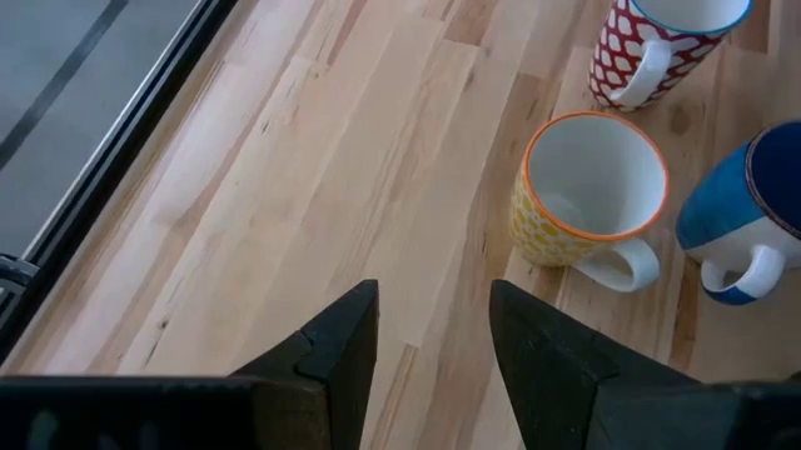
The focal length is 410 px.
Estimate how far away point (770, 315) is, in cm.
30.6
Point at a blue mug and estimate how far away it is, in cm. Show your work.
Position in the image: (739, 226)
Edges: (738, 150), (738, 304)
Apparent span = 304 − 150 = 154 px
Actual span ≈ 10.0 cm
Depth = focal length × actual span ÷ apparent span = 410 × 10.0 ÷ 154 = 26.6 cm
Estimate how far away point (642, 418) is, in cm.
5.1
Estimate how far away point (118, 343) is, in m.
0.330
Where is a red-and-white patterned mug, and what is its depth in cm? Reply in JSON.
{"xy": [660, 33], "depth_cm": 27.4}
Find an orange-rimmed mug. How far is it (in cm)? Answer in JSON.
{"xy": [591, 185], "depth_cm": 30.4}
